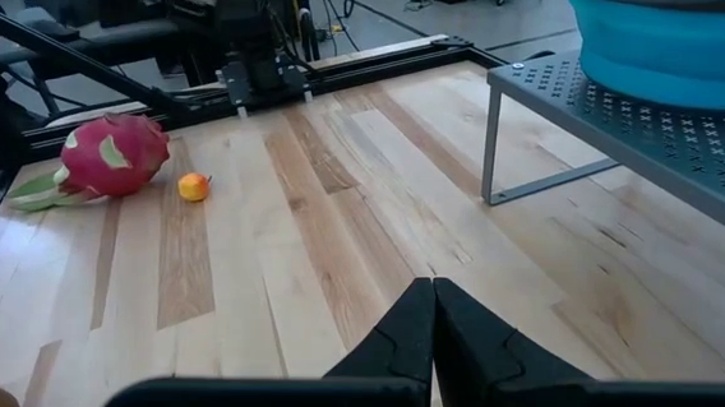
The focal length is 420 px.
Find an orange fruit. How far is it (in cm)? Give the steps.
Position in the image: (193, 186)
Edges: (178, 187), (209, 187)
Size in pixels = 209 - 178 = 31 px
Actual size ≈ 3.3 cm
Depth = focal length × actual size / size in pixels = 420 × 3.3 / 31 = 44.7 cm
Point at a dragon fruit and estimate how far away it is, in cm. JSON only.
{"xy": [112, 151], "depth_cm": 45.0}
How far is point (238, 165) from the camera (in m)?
0.54
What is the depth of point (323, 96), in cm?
69.6
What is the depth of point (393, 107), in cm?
63.6
